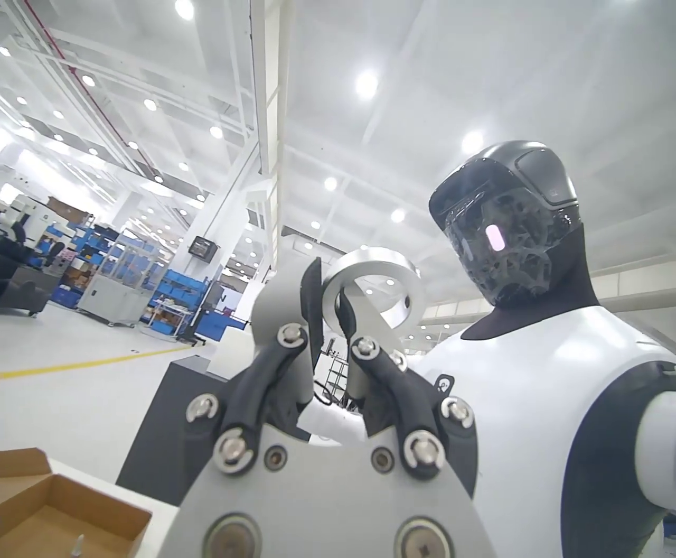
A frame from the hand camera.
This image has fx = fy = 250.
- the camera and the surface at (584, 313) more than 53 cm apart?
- no
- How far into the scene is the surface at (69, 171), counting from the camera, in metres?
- 5.965 m
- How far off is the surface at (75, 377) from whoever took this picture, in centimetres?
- 247.6 cm
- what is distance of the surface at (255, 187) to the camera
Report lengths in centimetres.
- 543.0 cm
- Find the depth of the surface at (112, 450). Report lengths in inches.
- 67.0 in
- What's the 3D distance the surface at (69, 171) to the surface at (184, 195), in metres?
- 2.889 m
